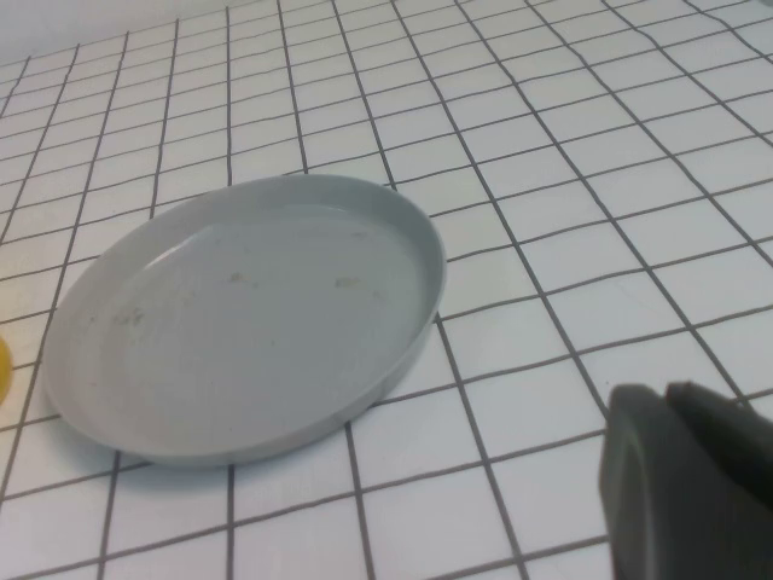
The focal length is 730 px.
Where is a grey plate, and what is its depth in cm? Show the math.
Position in the image: (248, 320)
Opposite edges: (52, 398), (440, 247)
Span in pixels = sqrt((440 - 52)**2 + (398 - 247)**2) = 416 px
True span ~ 18.7 cm
Depth = focal length * true span / span in pixels = 730 * 18.7 / 416 = 32.8 cm
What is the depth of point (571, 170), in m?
0.402
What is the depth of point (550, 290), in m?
0.336
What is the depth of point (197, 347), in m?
0.347
